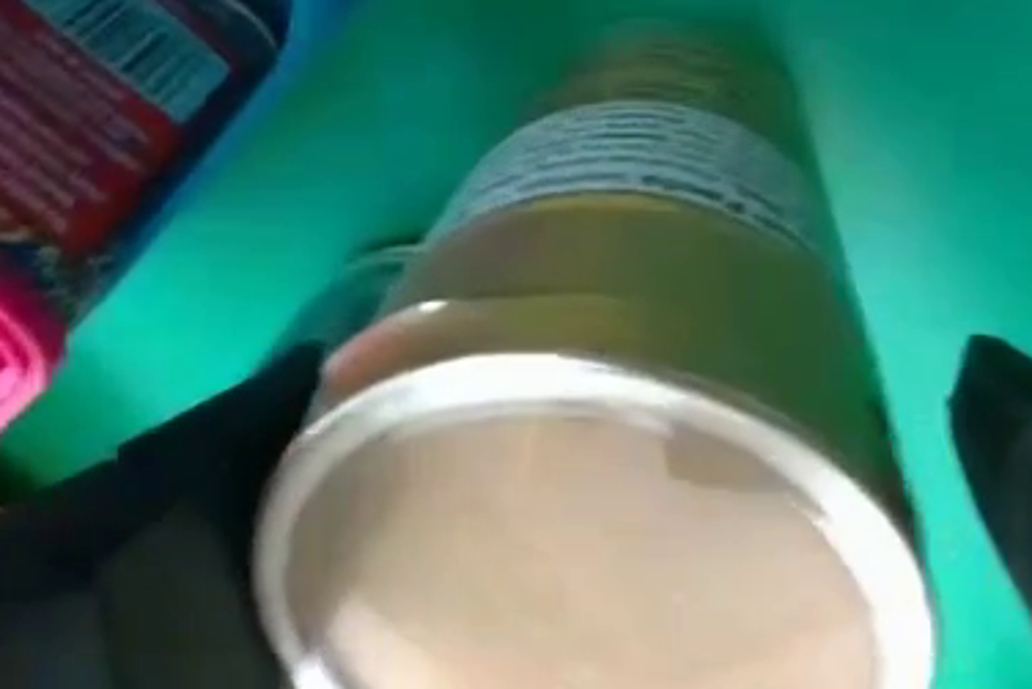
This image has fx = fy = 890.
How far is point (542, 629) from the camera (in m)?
0.078
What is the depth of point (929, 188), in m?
0.173
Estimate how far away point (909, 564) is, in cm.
6.7
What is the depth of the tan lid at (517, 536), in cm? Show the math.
True span ≈ 5.4 cm
Edge pixels: (259, 536), (901, 536)
Span in the image = 901 - 259 = 642 px
Depth = focal length × true span / span in the image = 890 × 5.4 / 642 = 7.5 cm
